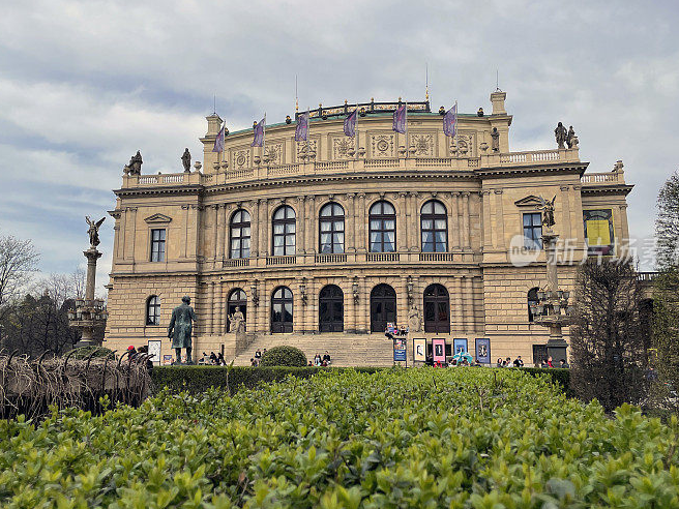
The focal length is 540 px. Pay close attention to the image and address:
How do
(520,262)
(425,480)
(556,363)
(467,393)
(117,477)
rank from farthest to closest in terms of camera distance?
(520,262) > (556,363) > (467,393) > (117,477) > (425,480)

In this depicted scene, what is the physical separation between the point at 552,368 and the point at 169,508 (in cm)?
2486

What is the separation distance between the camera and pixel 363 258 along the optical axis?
44.9 meters

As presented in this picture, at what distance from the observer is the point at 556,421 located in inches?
198

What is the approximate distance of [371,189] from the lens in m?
45.8

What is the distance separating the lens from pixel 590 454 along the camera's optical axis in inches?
167

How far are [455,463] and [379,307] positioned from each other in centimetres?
4095

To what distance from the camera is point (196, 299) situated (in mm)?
47489

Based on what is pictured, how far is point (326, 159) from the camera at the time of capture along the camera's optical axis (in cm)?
5148

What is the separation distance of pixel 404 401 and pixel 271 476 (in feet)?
12.6

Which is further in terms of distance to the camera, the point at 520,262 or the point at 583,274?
the point at 520,262

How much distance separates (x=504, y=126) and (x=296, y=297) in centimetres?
2486

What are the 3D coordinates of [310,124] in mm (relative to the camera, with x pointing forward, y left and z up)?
(52593, 2884, 12624)

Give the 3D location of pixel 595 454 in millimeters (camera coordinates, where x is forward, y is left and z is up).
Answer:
(3981, -1845, -1443)

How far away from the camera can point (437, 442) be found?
3.90 m

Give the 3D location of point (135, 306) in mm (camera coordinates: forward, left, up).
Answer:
(47659, 18109, -4616)

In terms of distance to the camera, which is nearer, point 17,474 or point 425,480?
point 425,480

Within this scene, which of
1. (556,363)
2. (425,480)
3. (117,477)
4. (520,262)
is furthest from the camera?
(520,262)

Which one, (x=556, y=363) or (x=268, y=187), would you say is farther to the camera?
(x=268, y=187)

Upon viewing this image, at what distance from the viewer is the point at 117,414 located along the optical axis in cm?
572

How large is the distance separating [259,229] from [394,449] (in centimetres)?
4445

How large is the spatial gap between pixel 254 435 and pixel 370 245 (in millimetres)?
41338

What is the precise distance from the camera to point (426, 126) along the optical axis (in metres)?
51.2
